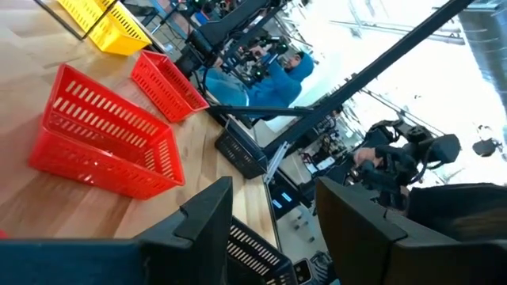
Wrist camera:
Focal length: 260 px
The camera's distance to the yellow basket seen at (119, 36) comes out to forty-seven centimetres.
The red basket seen at (131, 142) is approximately fifteen centimetres in width.
Of the pair the black basket seen at (236, 146) and the red basket seen at (131, 142), the one farther out is the black basket.
